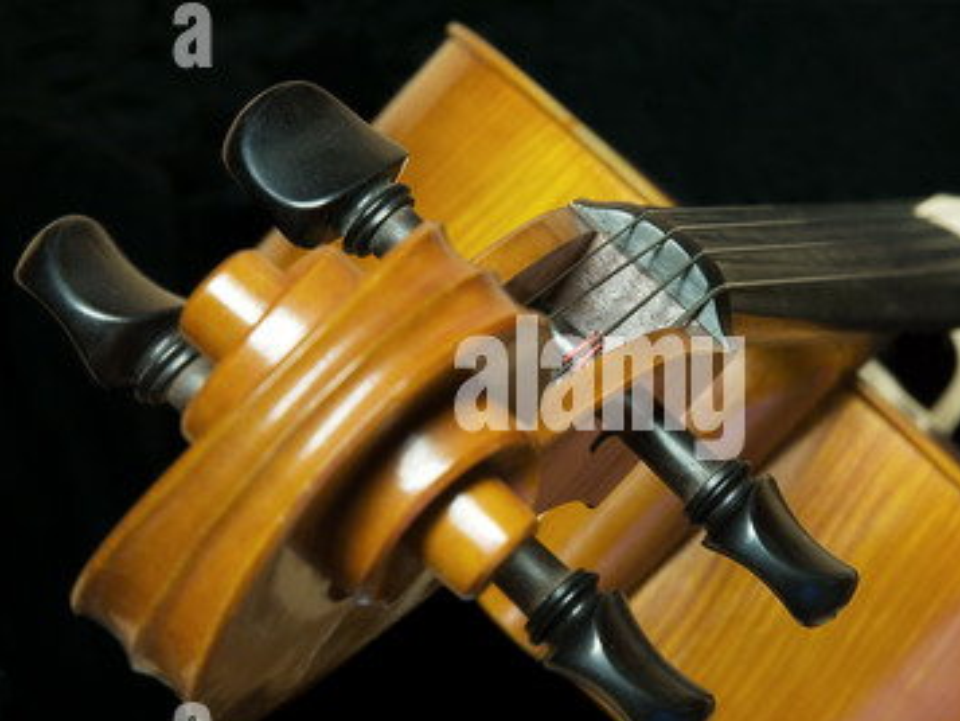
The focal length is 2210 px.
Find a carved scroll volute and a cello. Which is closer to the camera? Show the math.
Carved scroll volute: pixel (315, 474), depth ≈ 48.6 cm
Cello: pixel (633, 531), depth ≈ 74.6 cm
Depths: 48.6 < 74.6
Answer: carved scroll volute
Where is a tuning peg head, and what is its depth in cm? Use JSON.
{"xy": [603, 649], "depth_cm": 53.1}
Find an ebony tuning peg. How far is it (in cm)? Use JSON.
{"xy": [746, 520], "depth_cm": 57.5}
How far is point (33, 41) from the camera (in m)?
1.049
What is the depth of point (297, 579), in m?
0.510
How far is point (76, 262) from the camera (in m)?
0.556
